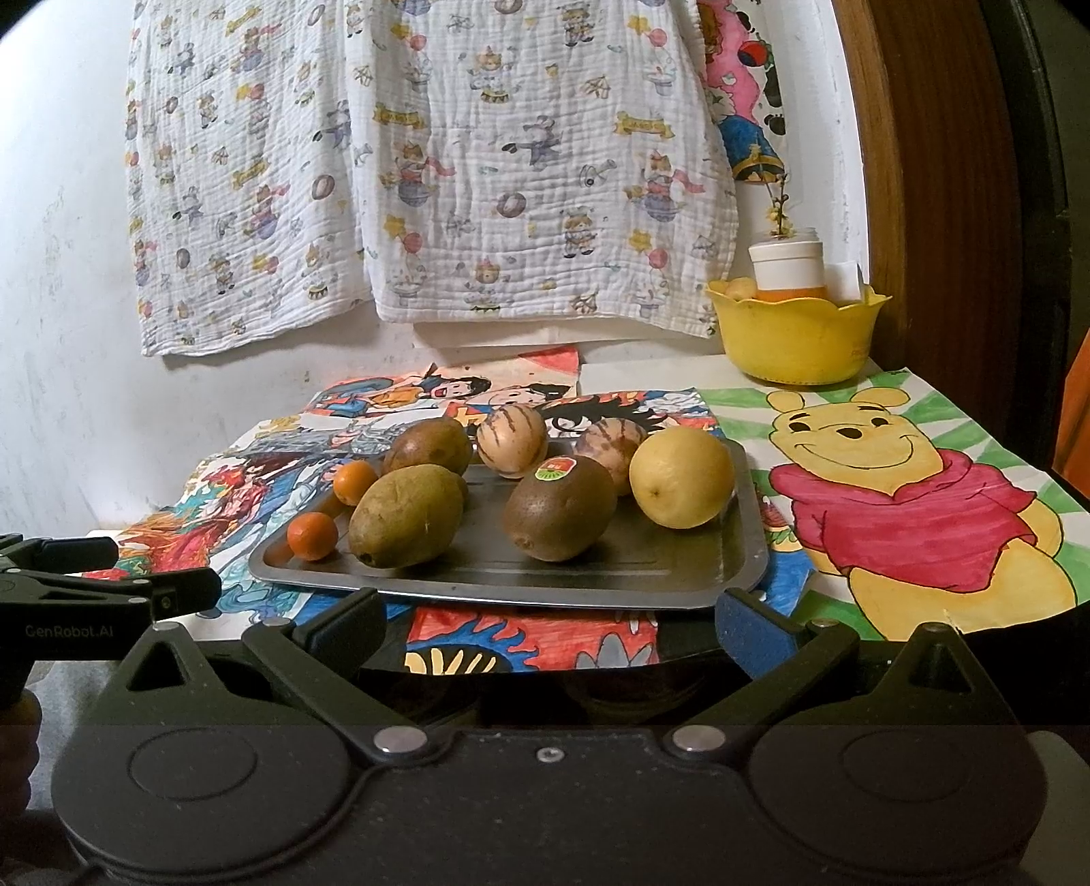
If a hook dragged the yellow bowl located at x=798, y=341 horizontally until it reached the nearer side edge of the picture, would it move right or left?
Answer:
right
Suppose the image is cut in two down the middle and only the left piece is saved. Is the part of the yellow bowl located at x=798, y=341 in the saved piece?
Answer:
no
